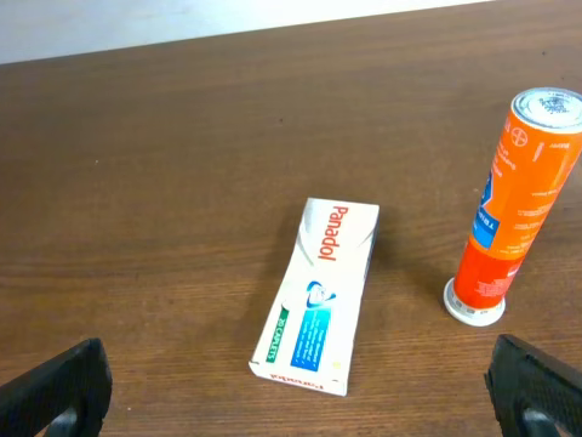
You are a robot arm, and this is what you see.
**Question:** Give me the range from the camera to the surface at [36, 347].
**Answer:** 25.9 cm

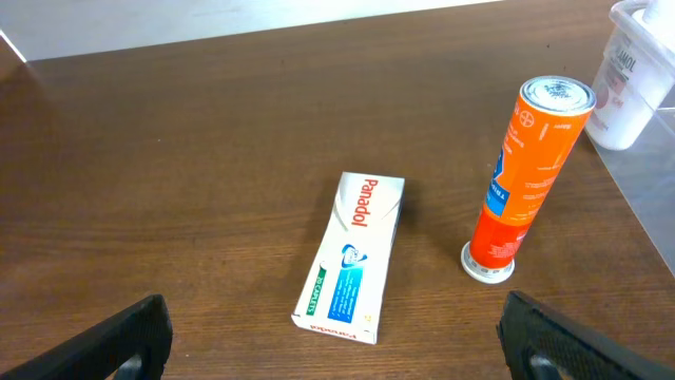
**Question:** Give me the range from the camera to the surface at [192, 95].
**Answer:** 44.9 cm

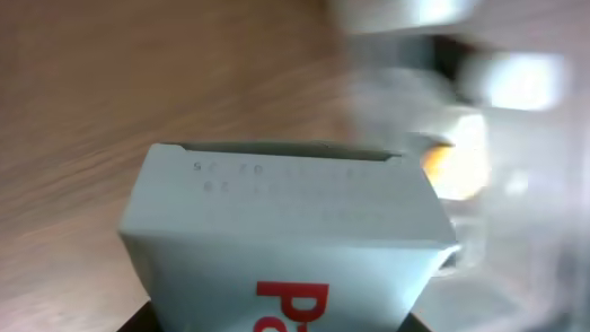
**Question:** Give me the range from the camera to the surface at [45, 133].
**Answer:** 24.3 cm

